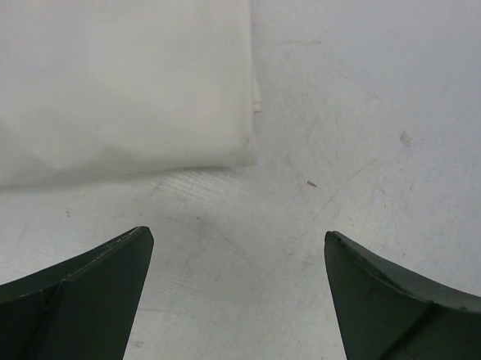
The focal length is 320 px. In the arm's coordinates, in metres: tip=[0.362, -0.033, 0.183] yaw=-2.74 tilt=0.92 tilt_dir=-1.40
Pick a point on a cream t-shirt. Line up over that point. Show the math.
Cream t-shirt: pixel (111, 83)
Where the gripper would land: (194, 217)
Error right in the image: about -0.065 m
Error up in the image: about 0.092 m
Image right, in the arm's axes = (cos(yaw), sin(yaw)) = (cos(-2.74), sin(-2.74)) = (-0.920, -0.391)
Image up, in the arm's axes = (-sin(yaw), cos(yaw)) = (0.391, -0.920)
Move = error right * image right + error up * image up = -0.065 * (-0.920, -0.391) + 0.092 * (0.391, -0.920) = (0.096, -0.059) m
Target = tip + move = (0.362, -0.033) + (0.096, -0.059) = (0.458, -0.092) m
Length of the move = sqrt(0.096^2 + (-0.059)^2) = 0.113 m
Lined up before moving (within 0.02 m)? 0.113 >= 0.02, so no
